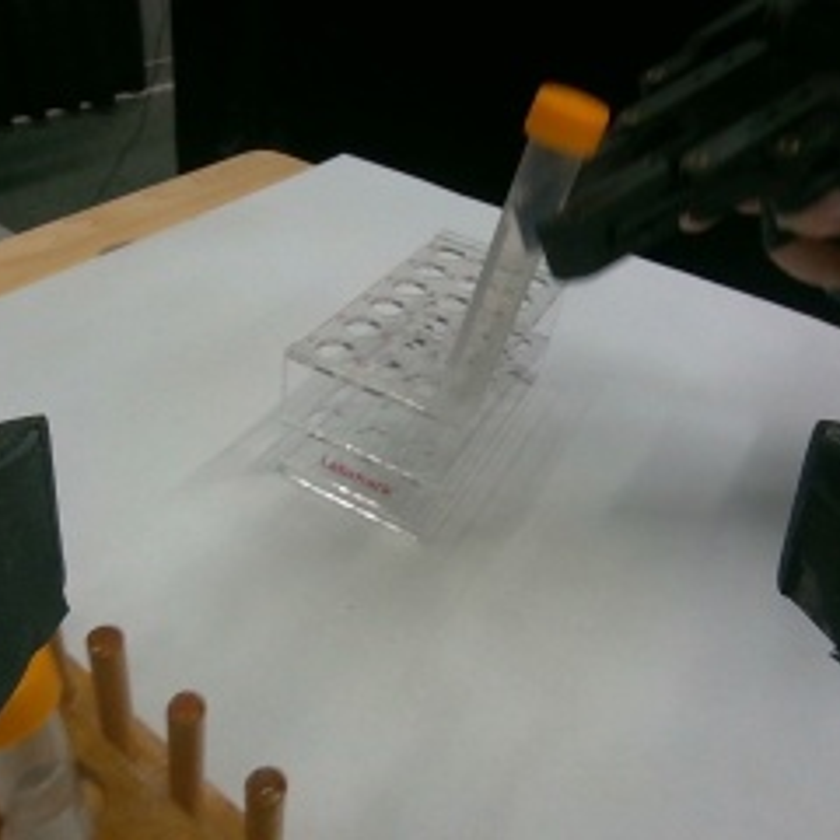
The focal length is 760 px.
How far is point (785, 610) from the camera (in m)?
0.33
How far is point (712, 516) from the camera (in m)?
0.38
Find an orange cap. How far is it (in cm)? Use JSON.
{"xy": [565, 120], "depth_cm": 20.4}
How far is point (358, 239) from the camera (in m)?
0.58
